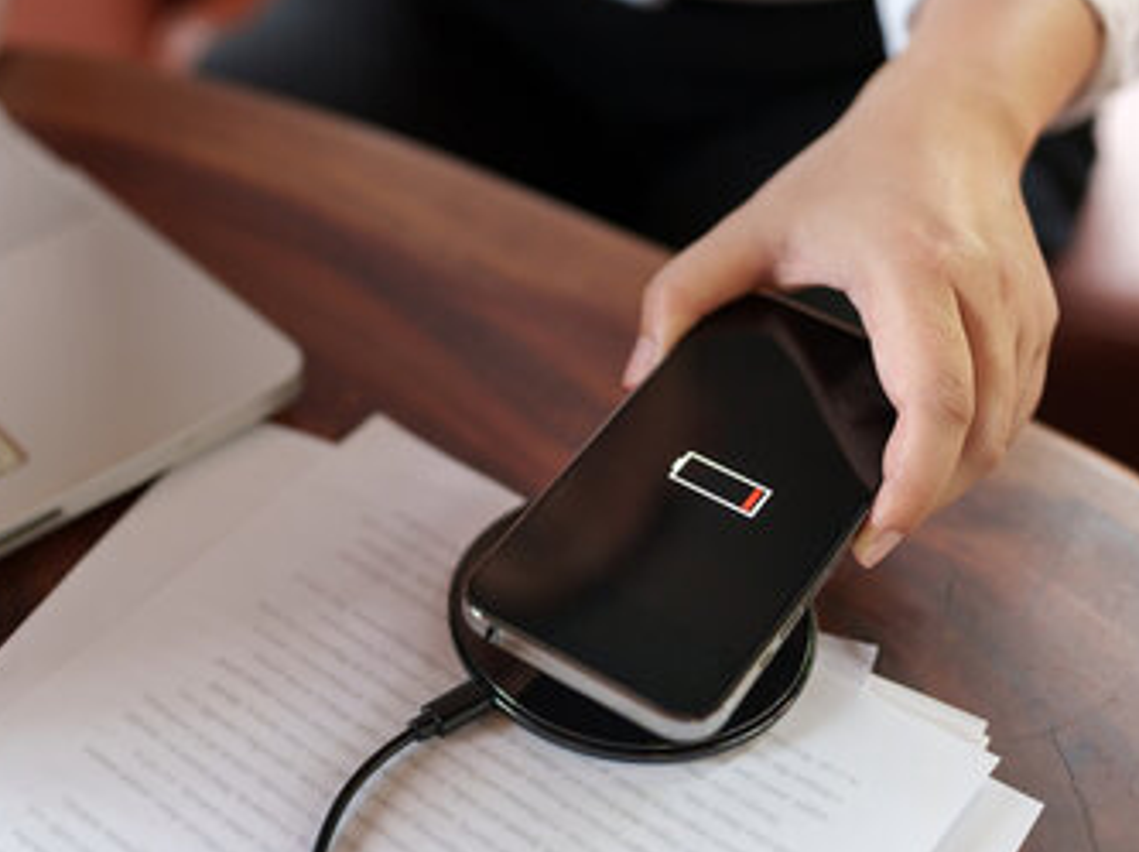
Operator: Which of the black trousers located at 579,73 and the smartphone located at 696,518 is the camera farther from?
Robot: black trousers
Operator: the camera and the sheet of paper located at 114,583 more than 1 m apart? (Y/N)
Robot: N
